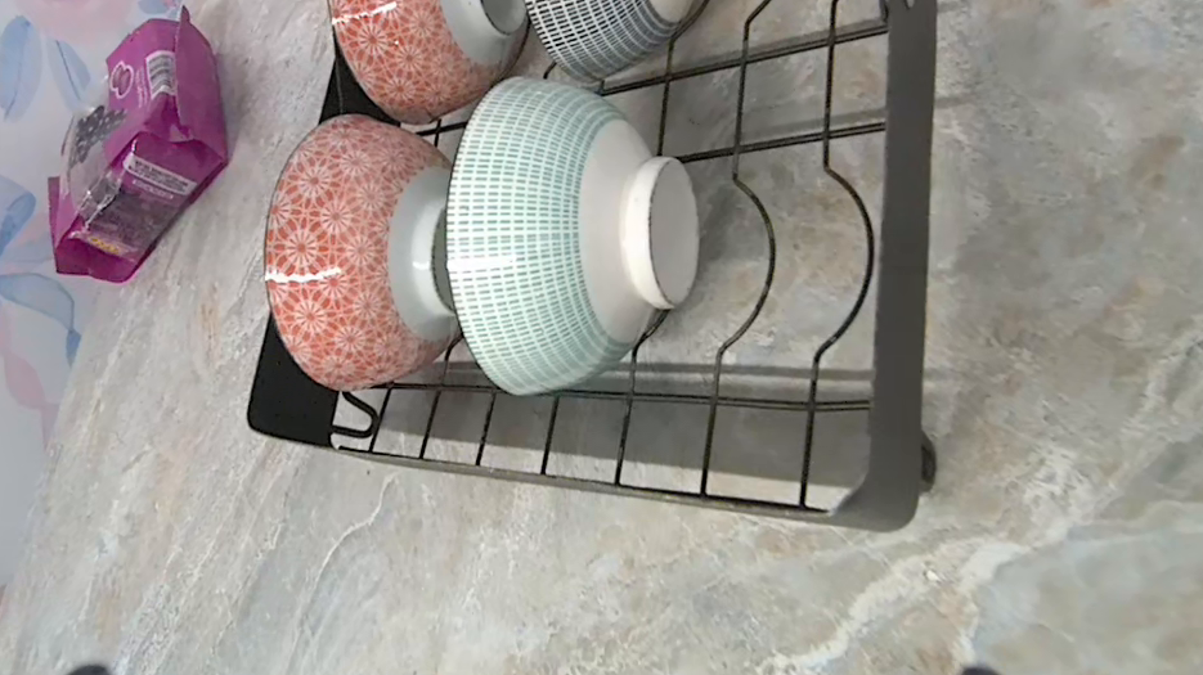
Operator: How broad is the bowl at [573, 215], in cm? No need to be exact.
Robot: Looks like 9 centimeters.
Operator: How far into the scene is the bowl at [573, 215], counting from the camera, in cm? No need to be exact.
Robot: 29 centimeters.
